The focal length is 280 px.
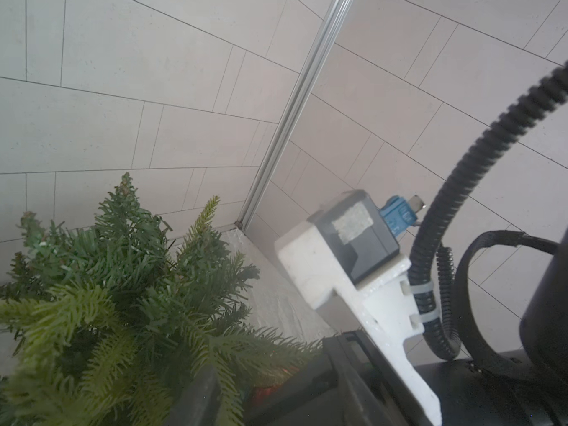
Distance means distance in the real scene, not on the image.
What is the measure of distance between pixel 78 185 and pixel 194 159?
225 mm

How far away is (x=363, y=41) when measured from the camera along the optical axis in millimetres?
645

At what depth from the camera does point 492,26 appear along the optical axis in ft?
1.704

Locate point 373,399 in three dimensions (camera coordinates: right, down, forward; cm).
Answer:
(2.4, 4.7, 7.6)

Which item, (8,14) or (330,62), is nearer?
(8,14)

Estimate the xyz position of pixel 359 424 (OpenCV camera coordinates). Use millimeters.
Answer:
(19, 49, 70)

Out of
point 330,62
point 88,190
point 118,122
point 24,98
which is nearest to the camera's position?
point 24,98

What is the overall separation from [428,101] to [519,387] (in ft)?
1.924

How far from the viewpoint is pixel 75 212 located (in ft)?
1.652

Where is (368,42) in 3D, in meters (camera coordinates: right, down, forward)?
(0.193, -0.365, 0.640)

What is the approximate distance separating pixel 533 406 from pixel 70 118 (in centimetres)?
55.4

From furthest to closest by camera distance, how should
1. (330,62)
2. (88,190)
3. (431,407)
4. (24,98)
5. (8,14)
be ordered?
(330,62), (88,190), (24,98), (8,14), (431,407)

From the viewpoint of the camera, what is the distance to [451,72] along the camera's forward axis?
56.5 cm

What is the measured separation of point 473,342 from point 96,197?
0.584 meters

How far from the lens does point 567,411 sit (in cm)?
12.2

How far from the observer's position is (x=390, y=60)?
2.040ft

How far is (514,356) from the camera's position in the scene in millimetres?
140

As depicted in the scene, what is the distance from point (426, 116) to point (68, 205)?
2.347 feet

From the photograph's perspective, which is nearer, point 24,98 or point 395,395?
point 395,395

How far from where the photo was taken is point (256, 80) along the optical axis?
62.2 centimetres

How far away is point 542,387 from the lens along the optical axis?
129 millimetres

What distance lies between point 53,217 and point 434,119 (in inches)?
29.45

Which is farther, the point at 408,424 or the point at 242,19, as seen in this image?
the point at 242,19
